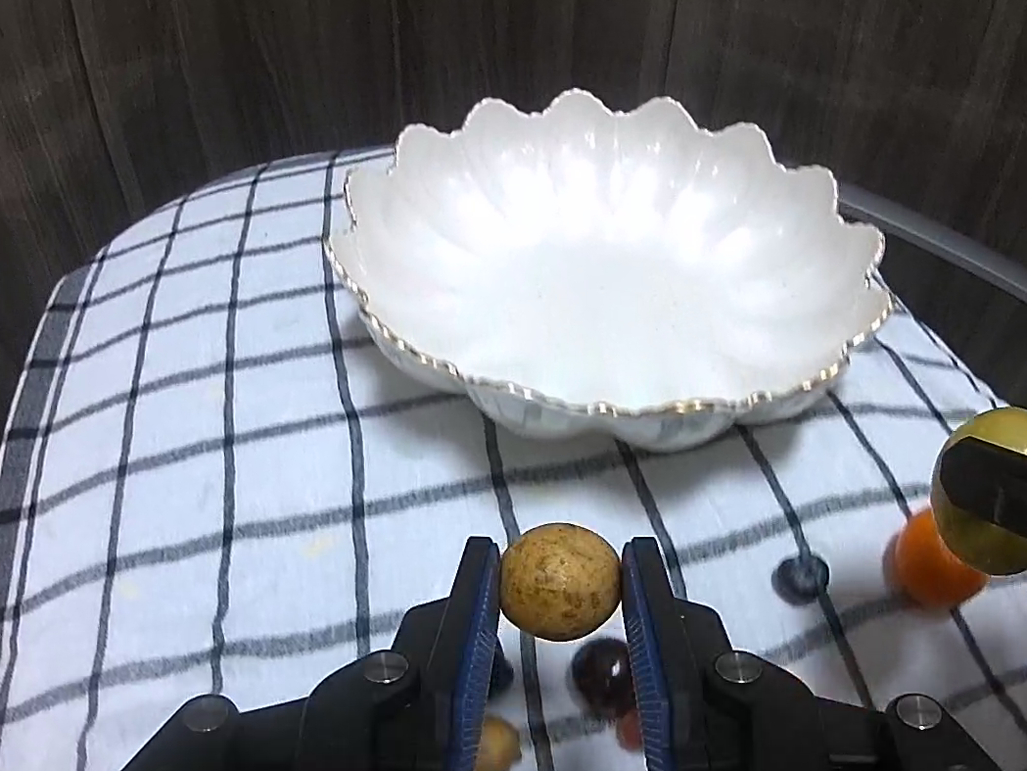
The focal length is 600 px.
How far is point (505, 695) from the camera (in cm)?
19.4
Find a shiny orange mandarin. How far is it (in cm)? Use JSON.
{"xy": [928, 568], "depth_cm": 20.3}
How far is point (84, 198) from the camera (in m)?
0.41
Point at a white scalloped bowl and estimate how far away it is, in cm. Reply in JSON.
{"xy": [575, 267], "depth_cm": 34.6}
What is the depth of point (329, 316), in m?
0.32
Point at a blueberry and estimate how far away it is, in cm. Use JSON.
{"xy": [798, 577], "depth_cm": 21.6}
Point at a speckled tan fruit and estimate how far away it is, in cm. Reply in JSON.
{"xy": [558, 568], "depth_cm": 11.3}
